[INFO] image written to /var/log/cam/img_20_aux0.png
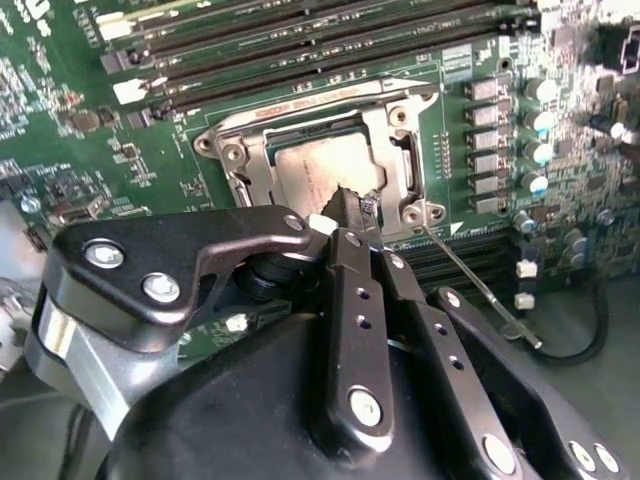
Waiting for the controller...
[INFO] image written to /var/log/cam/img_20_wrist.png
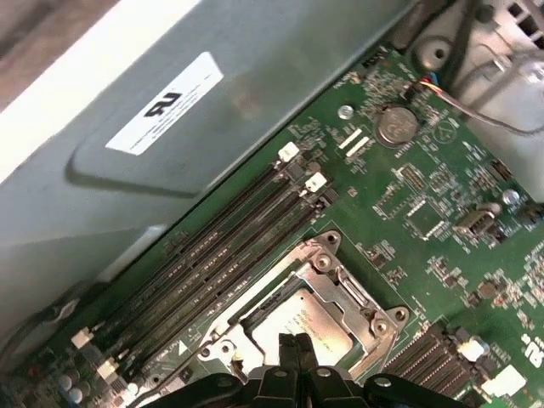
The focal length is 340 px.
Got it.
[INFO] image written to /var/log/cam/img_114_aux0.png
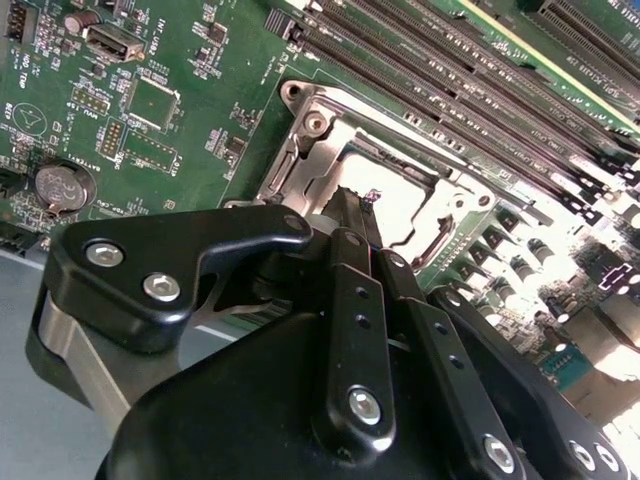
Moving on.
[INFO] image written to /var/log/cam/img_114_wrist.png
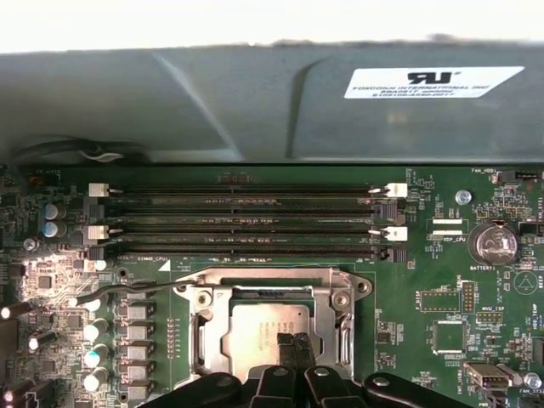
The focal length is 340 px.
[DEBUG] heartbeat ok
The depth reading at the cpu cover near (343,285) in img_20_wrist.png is 178 mm.
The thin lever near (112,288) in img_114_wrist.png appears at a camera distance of 174 mm.
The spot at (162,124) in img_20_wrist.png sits 83 mm from the camera.
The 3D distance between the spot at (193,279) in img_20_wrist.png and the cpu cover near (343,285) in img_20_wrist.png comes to 82 mm.
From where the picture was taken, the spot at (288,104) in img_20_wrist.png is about 164 mm away.
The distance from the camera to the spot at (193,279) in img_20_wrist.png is 186 mm.
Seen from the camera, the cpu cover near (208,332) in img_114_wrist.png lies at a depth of 168 mm.
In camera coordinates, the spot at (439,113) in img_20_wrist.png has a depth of 183 mm.
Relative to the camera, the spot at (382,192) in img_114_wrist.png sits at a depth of 164 mm.
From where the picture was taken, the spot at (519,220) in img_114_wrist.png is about 172 mm away.
